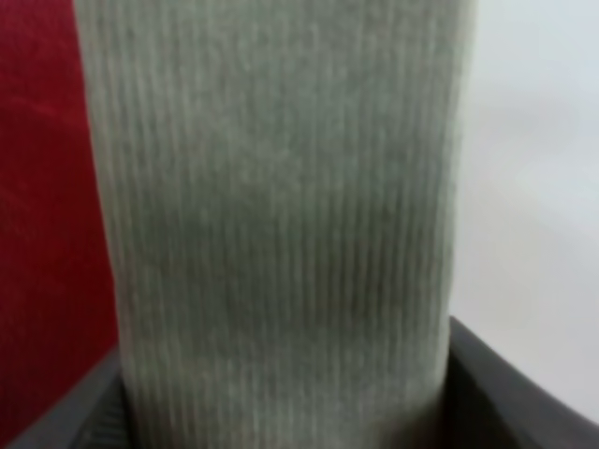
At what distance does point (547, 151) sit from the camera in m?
0.373

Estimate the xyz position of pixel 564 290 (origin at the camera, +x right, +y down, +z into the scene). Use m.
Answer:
(0.176, 0.037, 0.392)

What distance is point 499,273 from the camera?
396mm

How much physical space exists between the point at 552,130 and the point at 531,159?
2.2 cm

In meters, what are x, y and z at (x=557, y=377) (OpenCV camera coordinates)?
(0.176, 0.098, 0.404)

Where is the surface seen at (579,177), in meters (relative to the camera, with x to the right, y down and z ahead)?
(0.177, -0.038, 0.373)

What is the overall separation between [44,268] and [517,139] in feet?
1.006

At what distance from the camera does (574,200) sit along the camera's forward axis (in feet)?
1.236

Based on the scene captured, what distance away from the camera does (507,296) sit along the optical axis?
400 millimetres

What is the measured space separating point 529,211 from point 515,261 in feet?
0.115

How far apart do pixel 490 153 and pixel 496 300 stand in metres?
0.103

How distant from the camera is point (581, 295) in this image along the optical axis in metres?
0.391

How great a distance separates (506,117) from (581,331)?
6.14 inches

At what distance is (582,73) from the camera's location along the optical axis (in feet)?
1.180

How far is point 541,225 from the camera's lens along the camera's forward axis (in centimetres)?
38.5

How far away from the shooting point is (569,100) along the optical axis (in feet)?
1.196

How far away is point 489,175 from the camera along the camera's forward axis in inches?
14.96
